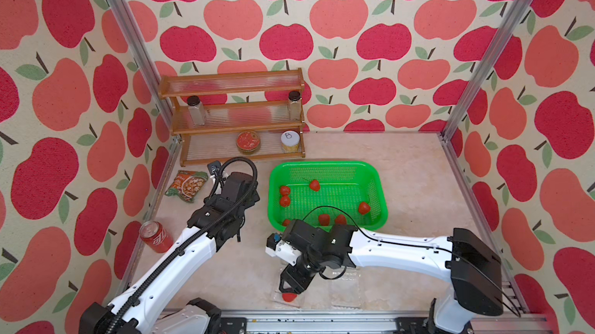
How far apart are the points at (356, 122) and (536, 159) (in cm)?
62.7
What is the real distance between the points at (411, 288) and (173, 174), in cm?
91.7
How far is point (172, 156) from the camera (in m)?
1.218
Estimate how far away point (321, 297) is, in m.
0.812
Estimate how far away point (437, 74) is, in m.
1.058
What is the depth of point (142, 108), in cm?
99.8
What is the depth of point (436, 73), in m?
1.056
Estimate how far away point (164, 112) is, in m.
1.141
